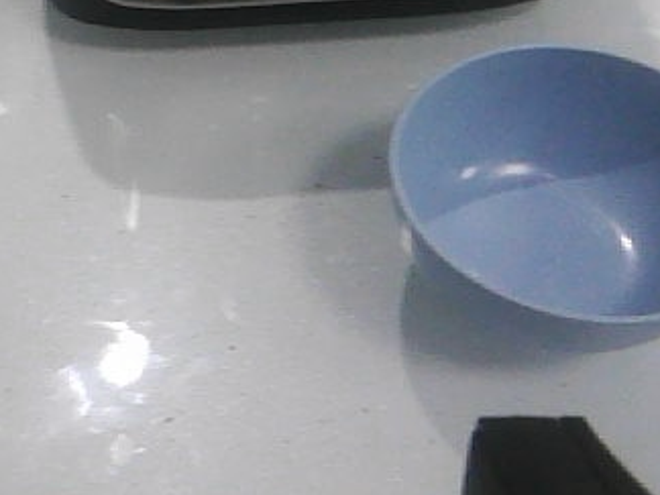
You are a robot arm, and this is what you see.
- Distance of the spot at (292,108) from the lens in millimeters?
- 466 millimetres
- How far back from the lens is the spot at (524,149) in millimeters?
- 435 millimetres
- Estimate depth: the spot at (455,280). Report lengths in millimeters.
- 348 millimetres
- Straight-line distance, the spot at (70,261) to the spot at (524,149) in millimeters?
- 196 millimetres
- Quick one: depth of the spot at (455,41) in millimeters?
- 502 millimetres
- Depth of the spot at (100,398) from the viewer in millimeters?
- 365 millimetres
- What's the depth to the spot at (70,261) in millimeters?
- 402 millimetres
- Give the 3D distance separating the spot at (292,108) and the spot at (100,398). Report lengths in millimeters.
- 171 millimetres
